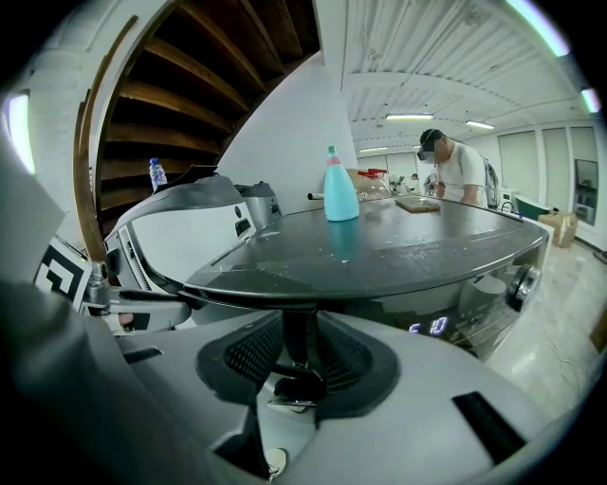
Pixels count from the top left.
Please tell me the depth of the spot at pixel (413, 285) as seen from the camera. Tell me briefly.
9.0 cm from the camera.

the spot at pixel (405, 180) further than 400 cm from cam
yes

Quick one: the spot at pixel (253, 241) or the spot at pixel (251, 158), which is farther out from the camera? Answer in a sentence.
My answer is the spot at pixel (251, 158).

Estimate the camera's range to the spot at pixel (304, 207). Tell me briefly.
Around 154.5 cm.

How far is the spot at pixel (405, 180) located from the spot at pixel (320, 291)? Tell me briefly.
~694.4 cm

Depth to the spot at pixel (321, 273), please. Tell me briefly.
Maybe 13.6 cm.

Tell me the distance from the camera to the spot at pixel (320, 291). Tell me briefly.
Close to 11.1 cm.

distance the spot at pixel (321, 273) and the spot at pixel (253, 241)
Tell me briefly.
About 22.3 cm apart.

